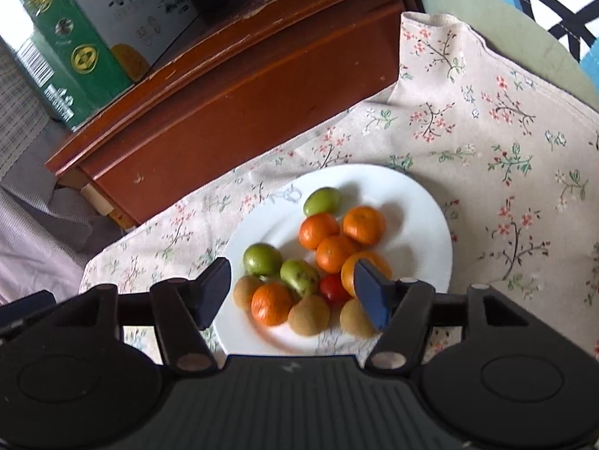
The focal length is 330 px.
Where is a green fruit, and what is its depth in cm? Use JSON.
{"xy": [325, 200], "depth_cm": 27.6}
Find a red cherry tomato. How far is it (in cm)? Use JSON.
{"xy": [335, 294], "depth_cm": 22.3}
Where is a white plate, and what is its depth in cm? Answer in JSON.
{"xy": [417, 248], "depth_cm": 22.6}
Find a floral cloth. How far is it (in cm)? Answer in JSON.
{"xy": [540, 190], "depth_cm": 20.3}
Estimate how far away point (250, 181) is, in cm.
37.5
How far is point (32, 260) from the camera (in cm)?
49.3
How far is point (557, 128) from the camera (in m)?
0.17
